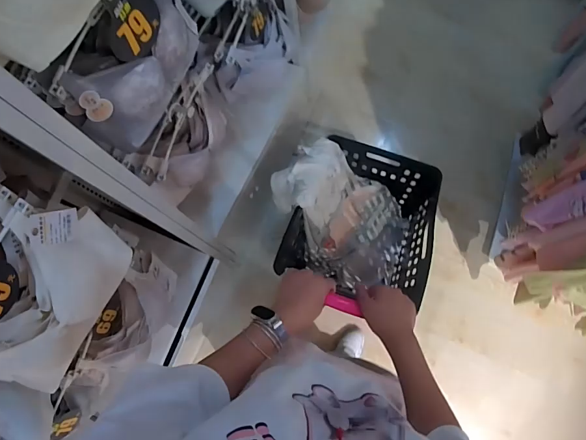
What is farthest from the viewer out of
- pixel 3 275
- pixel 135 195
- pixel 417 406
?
pixel 135 195

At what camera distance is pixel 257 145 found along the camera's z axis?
1.177 metres

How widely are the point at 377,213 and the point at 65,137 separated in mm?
1039

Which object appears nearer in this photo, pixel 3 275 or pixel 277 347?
pixel 3 275

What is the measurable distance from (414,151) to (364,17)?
70.5cm

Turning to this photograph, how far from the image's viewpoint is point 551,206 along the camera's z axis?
85.8 cm

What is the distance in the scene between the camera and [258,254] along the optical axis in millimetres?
1598

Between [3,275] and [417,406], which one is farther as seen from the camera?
[417,406]

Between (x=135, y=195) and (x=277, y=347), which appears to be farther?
(x=135, y=195)

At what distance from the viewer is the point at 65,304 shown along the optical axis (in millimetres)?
484

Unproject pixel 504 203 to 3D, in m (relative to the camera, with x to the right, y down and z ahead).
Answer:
(0.888, -0.065, 1.500)

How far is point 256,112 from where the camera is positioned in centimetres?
114.5

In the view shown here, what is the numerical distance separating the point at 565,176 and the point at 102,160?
985 mm

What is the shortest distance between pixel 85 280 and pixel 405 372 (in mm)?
478

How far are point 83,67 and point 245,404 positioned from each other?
52.3cm

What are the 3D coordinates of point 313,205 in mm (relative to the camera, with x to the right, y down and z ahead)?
(55, -39, 1067)

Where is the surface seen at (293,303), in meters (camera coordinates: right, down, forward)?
(0.002, 0.122, 0.579)

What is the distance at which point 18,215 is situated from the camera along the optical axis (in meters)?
0.400

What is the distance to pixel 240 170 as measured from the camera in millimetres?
1175

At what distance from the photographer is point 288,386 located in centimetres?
40.7

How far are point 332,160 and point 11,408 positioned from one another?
962mm

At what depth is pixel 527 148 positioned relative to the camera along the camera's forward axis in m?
1.320

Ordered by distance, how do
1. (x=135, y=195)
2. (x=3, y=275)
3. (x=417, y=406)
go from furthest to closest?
(x=135, y=195) > (x=417, y=406) > (x=3, y=275)
